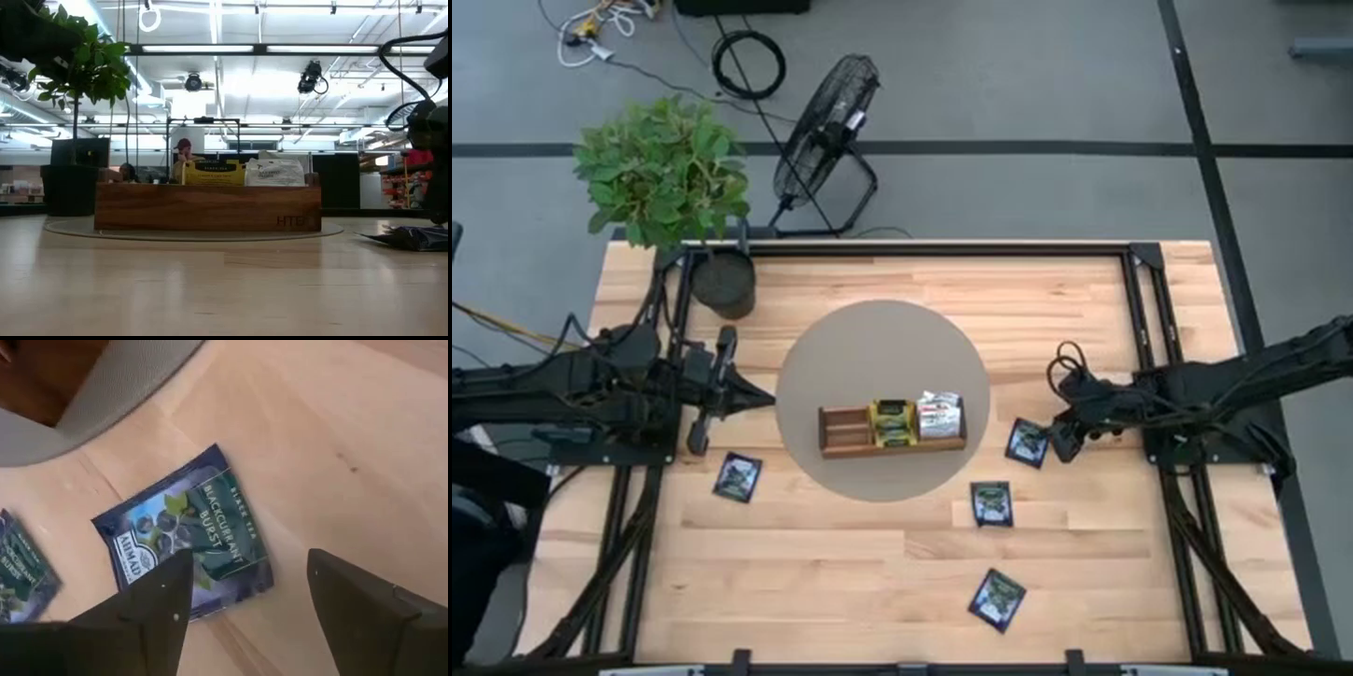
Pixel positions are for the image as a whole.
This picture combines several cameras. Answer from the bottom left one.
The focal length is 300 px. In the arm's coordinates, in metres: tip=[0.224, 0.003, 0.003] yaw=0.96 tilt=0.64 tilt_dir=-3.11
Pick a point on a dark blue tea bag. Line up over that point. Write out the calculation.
Dark blue tea bag: at (186, 535)
Where the gripper would land: (268, 560)
Error right in the image: about -0.038 m
Error up in the image: about 0.010 m
Image right, in the arm's axes = (cos(yaw), sin(yaw)) = (cos(0.96), sin(0.96)) = (0.574, 0.819)
Image up, in the arm's axes = (-sin(yaw), cos(yaw)) = (-0.819, 0.574)
Move = error right * image right + error up * image up = -0.038 * (0.574, 0.819) + 0.010 * (-0.819, 0.574) = (-0.030, -0.025) m
New position = tip + move = (0.224, 0.003) + (-0.030, -0.025) = (0.194, -0.022) m
Length of the move = sqrt((-0.030)^2 + (-0.025)^2) = 0.039 m
Already lined up (within 0.02 m)? 0.039 >= 0.02, so no
